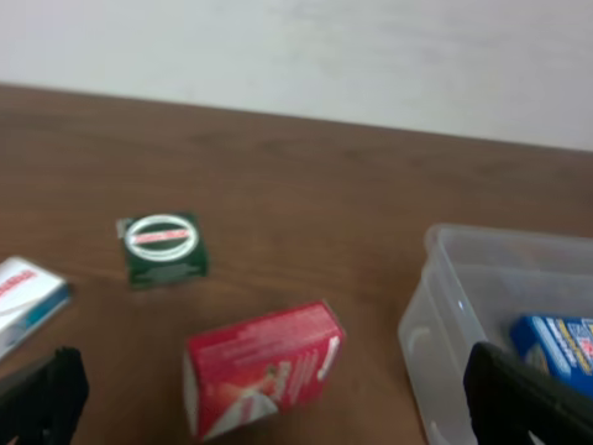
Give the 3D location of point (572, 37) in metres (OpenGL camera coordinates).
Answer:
(0.376, 0.252, -0.573)

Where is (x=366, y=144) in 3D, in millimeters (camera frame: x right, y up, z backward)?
(98, 112, -582)

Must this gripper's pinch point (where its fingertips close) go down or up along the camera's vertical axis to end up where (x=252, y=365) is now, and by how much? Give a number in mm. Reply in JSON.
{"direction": "down", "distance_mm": 39}

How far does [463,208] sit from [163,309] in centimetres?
36.8

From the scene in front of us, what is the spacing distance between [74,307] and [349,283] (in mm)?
224

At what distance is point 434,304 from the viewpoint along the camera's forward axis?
247 millimetres

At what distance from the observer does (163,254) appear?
312 mm

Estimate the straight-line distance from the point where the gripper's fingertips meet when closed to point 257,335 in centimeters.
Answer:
12.6

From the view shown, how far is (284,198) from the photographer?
17.47 inches

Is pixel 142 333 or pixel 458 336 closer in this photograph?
pixel 458 336

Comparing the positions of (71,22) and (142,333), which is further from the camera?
(71,22)

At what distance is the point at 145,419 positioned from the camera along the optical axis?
238 mm

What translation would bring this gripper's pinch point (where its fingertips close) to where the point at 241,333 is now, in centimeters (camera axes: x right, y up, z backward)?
(-2.2, -2.6, -12.1)

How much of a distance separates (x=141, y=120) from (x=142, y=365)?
36.2 centimetres

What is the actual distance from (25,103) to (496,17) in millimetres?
635

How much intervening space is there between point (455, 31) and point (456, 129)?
0.15m

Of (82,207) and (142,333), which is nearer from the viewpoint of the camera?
(142,333)

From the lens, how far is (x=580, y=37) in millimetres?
574

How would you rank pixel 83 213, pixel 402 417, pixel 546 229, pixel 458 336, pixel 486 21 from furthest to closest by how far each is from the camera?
1. pixel 486 21
2. pixel 546 229
3. pixel 83 213
4. pixel 402 417
5. pixel 458 336

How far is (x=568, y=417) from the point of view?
0.07m

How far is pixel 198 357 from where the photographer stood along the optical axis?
19.9 cm

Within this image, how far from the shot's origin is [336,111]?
61.1cm

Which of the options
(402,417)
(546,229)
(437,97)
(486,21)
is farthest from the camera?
(437,97)

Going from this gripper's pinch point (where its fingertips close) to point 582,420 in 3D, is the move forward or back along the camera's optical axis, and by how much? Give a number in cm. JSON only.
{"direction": "back", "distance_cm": 3.1}

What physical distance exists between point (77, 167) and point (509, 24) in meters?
0.58

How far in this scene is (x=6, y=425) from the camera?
2.57 inches

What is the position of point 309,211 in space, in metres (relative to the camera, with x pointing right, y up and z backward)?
(0.013, 0.011, -0.432)
